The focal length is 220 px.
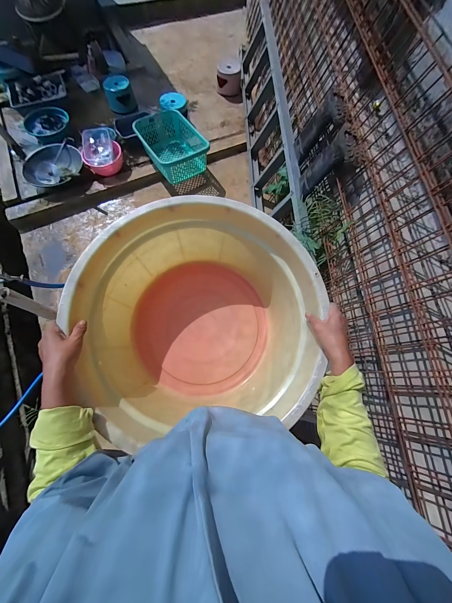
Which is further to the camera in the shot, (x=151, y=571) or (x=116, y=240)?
(x=116, y=240)

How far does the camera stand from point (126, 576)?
0.565ft

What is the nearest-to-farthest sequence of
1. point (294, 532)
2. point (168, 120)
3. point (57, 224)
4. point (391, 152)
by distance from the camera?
1. point (294, 532)
2. point (391, 152)
3. point (57, 224)
4. point (168, 120)

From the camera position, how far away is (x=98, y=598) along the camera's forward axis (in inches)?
6.36

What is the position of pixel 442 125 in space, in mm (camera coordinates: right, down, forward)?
(856, -697, 865)

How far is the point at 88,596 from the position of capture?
16.2cm

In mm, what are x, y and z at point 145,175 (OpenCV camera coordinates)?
(-655, -1026, 1778)

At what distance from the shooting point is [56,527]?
0.752 feet

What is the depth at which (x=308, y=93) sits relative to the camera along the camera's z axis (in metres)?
1.430

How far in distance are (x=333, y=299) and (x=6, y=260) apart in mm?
2294

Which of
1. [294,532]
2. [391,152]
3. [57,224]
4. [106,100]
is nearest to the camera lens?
[294,532]

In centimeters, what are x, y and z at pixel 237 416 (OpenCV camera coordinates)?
(2.1, 20.6, 39.3)

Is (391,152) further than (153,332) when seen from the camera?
Yes

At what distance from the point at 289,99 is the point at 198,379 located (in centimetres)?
205.7

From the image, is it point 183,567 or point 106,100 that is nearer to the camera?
point 183,567

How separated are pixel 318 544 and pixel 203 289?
601 millimetres

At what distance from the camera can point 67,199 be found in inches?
65.30

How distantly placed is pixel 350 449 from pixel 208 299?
514 mm

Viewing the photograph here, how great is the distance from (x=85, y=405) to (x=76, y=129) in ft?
7.738

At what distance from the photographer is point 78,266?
0.451 metres

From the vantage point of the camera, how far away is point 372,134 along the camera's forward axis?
1.016 meters

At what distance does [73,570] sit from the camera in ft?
0.579

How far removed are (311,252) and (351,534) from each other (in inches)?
43.72
